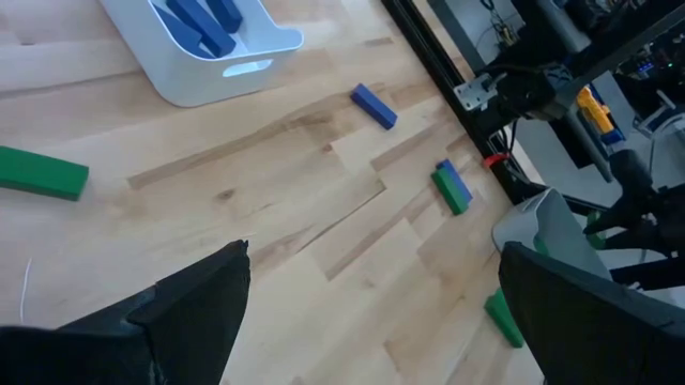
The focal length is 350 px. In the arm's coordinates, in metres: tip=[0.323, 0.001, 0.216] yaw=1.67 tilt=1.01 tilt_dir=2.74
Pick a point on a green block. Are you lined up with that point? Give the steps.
Green block: at (39, 174)
Where the gripper would land, going straight down: (186, 328)
Offset right in the image ≈ -0.120 m
Offset up in the image ≈ 0.090 m
Image right, in the arm's axes = (cos(yaw), sin(yaw)) = (cos(1.67), sin(1.67)) = (-0.099, 0.995)
Image up, in the arm's axes = (-sin(yaw), cos(yaw)) = (-0.995, -0.099)
Move = offset right × image right + offset up × image up = -0.120 × (-0.099, 0.995) + 0.090 × (-0.995, -0.099) = (-0.078, -0.128) m
Goal = tip + move = (0.323, 0.001) + (-0.078, -0.128) = (0.245, -0.127) m
Length of the move = √((-0.078)² + (-0.128)²) = 0.150 m
Lined up (within 0.02 m)? 0.150 ≥ 0.02, so no
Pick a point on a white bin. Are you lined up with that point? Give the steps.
White bin: at (194, 80)
Where the gripper would land, going straight down: (186, 328)
Offset right in the image ≈ -0.045 m (as if seen from straight overhead; perspective puts the point's pixel right of the landing spot)
Offset up in the image ≈ 0.193 m
Image right, in the arm's axes = (cos(yaw), sin(yaw)) = (cos(1.67), sin(1.67)) = (-0.099, 0.995)
Image up, in the arm's axes = (-sin(yaw), cos(yaw)) = (-0.995, -0.099)
Move = offset right × image right + offset up × image up = -0.045 × (-0.099, 0.995) + 0.193 × (-0.995, -0.099) = (-0.188, -0.064) m
Goal = tip + move = (0.323, 0.001) + (-0.188, -0.064) = (0.135, -0.063) m
Length of the move = √((-0.188)² + (-0.064)²) = 0.199 m
Lined up (within 0.02 m)? 0.199 ≥ 0.02, so no
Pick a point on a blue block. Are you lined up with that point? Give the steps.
Blue block: at (362, 96)
Where the gripper would land, going straight down: (186, 328)
Offset right in the image ≈ 0.166 m
Offset up in the image ≈ 0.314 m
Image right, in the arm's axes = (cos(yaw), sin(yaw)) = (cos(1.67), sin(1.67)) = (-0.099, 0.995)
Image up, in the arm's axes = (-sin(yaw), cos(yaw)) = (-0.995, -0.099)
Move = offset right × image right + offset up × image up = 0.166 × (-0.099, 0.995) + 0.314 × (-0.995, -0.099) = (-0.329, 0.134) m
Goal = tip + move = (0.323, 0.001) + (-0.329, 0.134) = (-0.006, 0.135) m
Length of the move = √((-0.329)² + 0.134²) = 0.355 m
Lined up (within 0.02 m)? 0.355 ≥ 0.02, so no
